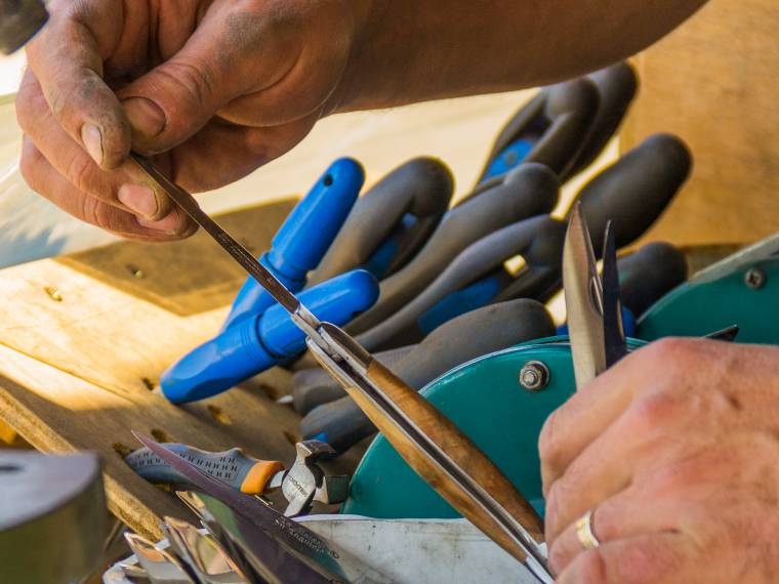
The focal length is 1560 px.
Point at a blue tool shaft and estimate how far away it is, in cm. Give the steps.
Position in the image: (262, 339)
Edges: (164, 392), (375, 280)
Size in pixels = √((375 − 164)² + (392 − 280)²) = 239 px
True size ≈ 11.0 cm
Depth = focal length × true size / size in pixels = 1560 × 11.0 / 239 = 71.8 cm
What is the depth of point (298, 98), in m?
0.659
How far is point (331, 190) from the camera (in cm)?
78.0
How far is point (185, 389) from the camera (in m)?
0.731
